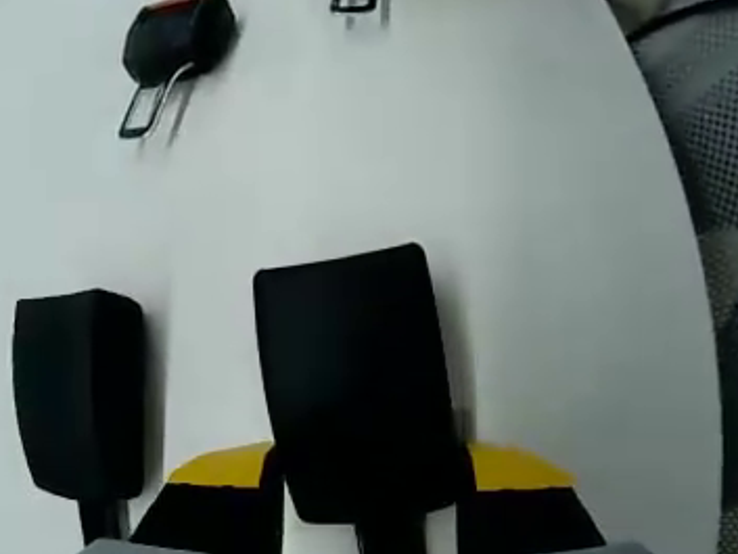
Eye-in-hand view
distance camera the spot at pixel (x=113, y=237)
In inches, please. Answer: 6.2
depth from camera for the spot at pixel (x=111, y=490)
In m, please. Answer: 0.114
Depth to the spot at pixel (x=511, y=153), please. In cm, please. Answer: 15.0
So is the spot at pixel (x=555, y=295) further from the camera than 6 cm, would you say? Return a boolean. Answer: true
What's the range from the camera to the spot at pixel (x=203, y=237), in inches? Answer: 6.0
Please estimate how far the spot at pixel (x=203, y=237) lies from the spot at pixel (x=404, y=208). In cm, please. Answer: 7.3
